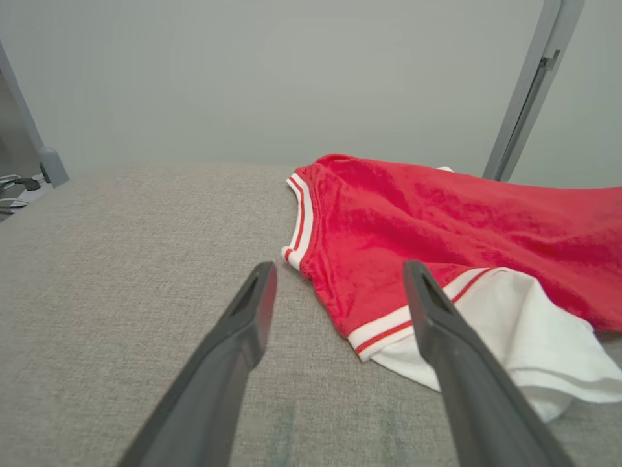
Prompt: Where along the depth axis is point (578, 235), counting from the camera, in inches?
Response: 8.5 in

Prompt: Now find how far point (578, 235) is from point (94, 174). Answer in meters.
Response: 0.487 m

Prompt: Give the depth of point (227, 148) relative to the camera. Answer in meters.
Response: 0.713 m

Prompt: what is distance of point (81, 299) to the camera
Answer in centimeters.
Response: 21.7 cm

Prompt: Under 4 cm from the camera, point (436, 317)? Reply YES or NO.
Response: NO

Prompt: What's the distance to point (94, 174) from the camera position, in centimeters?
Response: 39.5 cm

